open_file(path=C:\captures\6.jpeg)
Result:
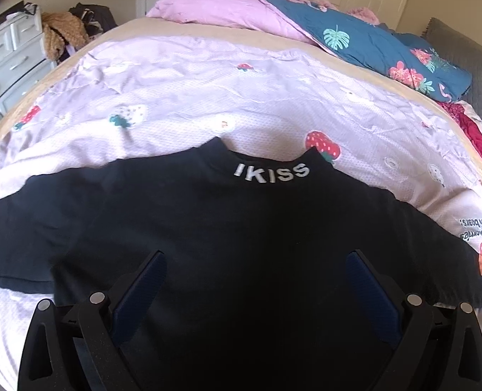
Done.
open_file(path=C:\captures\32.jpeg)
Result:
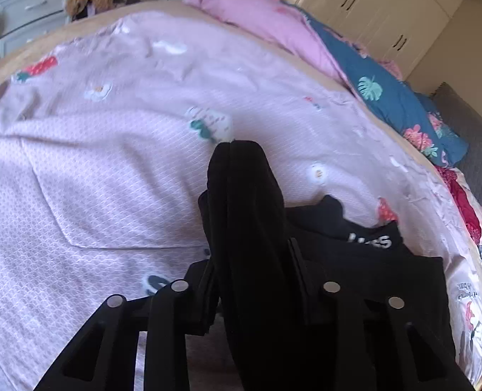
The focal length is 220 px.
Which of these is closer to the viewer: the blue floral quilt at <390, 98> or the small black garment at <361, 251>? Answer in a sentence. Weighing the blue floral quilt at <390, 98> against the small black garment at <361, 251> for camera distance, the nearer is the small black garment.
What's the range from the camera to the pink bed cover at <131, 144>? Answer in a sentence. The image puts the pink bed cover at <131, 144> at a depth of 16.7 centimetres.
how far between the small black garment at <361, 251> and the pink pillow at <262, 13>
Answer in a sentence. Measured in 3D, the distance from the small black garment at <361, 251> to the pink pillow at <262, 13> is 98.6 centimetres.
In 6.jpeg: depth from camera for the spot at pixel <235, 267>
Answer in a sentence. The camera is separated from the spot at pixel <235, 267> by 18.8 centimetres.
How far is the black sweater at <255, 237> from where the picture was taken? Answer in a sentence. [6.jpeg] The camera is separated from the black sweater at <255, 237> by 20.9 centimetres.
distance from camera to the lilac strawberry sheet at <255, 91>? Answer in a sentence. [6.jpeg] The z-distance from the camera to the lilac strawberry sheet at <255, 91> is 37.6 centimetres.
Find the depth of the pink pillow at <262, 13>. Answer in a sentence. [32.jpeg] The pink pillow at <262, 13> lies at roughly 70.2 centimetres from the camera.
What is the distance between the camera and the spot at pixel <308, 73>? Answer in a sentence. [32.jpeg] The distance between the lens and the spot at pixel <308, 73> is 66.2 centimetres.
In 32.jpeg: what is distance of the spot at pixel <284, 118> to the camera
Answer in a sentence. The spot at pixel <284, 118> is at a depth of 31.7 centimetres.
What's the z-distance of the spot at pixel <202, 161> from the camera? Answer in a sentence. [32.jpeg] The camera sees the spot at pixel <202, 161> at a depth of 19.3 centimetres.
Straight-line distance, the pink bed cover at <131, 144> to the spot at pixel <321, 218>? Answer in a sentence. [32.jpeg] Going straight from the pink bed cover at <131, 144> to the spot at pixel <321, 218> covers 19.0 centimetres.
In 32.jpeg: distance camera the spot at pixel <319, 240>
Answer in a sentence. The camera is separated from the spot at pixel <319, 240> by 18.7 centimetres.
